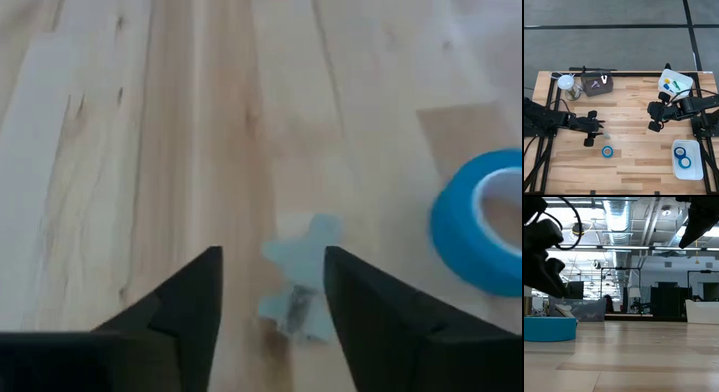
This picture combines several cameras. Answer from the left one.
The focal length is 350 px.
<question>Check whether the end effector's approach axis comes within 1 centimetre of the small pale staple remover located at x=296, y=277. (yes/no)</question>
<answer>No.</answer>
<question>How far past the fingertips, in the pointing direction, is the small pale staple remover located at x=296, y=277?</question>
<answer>Something like 43 millimetres.</answer>
